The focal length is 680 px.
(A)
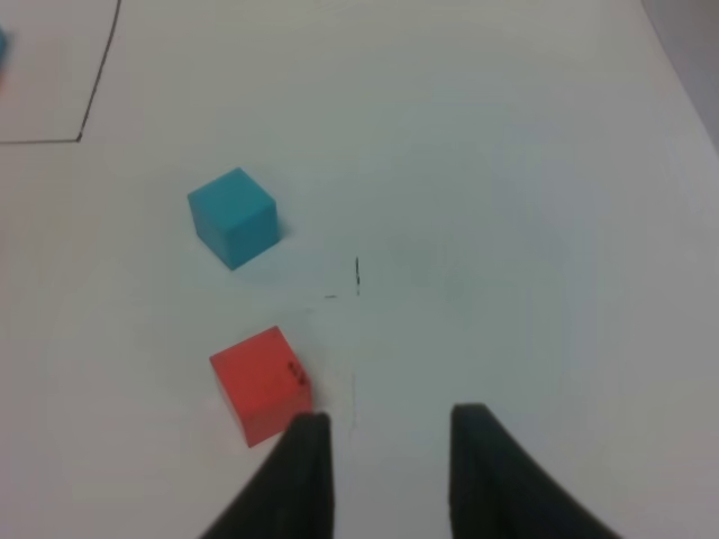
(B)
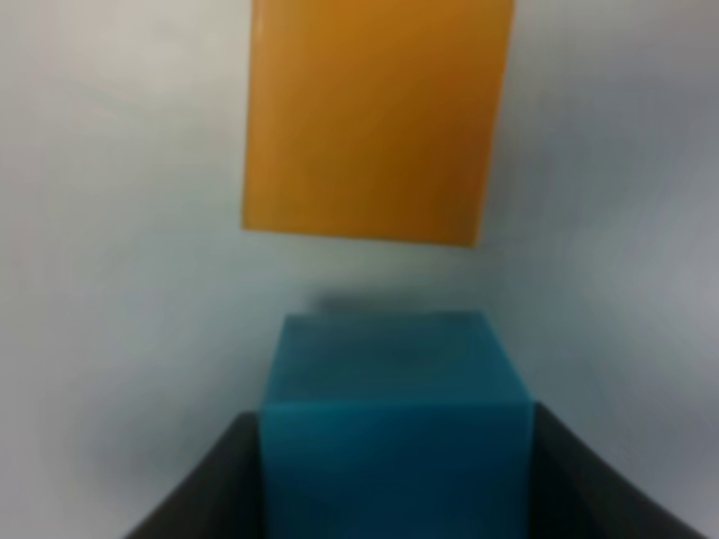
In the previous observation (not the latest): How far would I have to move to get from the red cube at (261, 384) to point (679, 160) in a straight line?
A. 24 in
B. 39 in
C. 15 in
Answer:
C.
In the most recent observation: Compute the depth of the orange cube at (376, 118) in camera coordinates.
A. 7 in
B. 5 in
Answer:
B.
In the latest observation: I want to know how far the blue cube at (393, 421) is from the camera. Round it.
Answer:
4 in.
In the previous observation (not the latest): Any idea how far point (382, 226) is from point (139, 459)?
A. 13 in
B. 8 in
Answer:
B.
